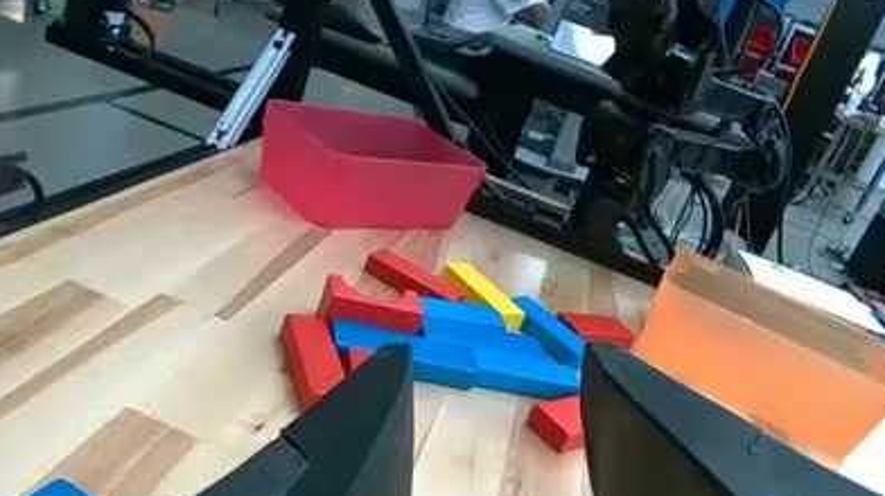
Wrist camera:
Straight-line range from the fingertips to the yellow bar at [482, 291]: 17.6 inches.
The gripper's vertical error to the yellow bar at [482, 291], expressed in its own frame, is 6.6 inches down.
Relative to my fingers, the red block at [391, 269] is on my left.
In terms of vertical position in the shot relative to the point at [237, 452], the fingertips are further up.
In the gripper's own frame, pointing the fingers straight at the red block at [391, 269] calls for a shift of 1.5 inches left and 5.7 inches down.
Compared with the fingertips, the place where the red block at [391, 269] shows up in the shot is higher.
